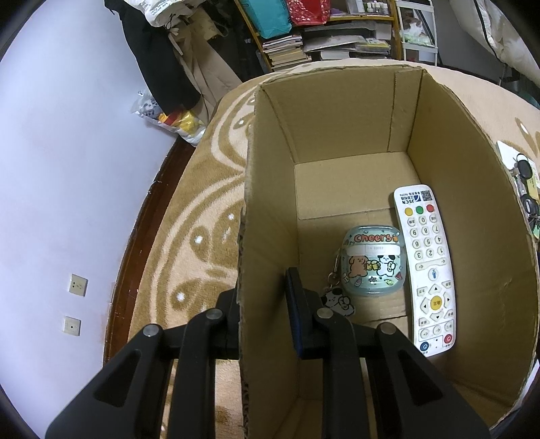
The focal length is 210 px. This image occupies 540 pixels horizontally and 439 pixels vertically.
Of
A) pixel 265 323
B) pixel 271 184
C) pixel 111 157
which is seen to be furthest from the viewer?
pixel 111 157

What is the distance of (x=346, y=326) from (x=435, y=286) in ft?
0.371

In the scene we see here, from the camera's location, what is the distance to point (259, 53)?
778 millimetres

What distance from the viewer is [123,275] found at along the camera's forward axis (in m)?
0.830

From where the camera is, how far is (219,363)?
17.3cm

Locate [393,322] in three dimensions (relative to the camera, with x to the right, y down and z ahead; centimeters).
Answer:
(10.3, 8.2, 13.1)

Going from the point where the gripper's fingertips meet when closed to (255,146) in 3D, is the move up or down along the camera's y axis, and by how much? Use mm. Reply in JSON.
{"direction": "up", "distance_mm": 76}

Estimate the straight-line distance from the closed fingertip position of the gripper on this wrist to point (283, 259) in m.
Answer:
0.015

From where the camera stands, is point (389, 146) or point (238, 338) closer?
point (238, 338)

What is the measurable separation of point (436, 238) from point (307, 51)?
1.020m

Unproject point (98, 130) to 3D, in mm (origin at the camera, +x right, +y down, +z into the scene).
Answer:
(-758, -405, 642)

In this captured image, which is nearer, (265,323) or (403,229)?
(265,323)

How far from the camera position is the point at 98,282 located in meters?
0.713

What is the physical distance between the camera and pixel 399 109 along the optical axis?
141mm

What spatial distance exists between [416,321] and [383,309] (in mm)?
32

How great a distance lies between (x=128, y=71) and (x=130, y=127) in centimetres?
31.7

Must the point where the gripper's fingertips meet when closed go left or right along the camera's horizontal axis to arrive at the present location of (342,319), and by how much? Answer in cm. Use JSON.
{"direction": "right", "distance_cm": 3.0}

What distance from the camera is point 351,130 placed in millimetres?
175

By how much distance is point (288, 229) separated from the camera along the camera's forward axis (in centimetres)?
15.6

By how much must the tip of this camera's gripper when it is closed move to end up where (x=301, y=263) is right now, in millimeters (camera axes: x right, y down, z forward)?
(31, 3, 52)

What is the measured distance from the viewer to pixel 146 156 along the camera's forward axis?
930 millimetres

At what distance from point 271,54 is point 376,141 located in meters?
0.919

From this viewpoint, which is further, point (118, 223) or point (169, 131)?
point (169, 131)

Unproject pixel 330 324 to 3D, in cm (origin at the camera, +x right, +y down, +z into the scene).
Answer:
(2.4, 3.9, 7.0)

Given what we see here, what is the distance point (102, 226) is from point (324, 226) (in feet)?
3.235

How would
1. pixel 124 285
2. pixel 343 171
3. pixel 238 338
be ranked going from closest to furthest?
pixel 238 338 < pixel 343 171 < pixel 124 285

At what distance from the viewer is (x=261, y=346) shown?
0.081 m
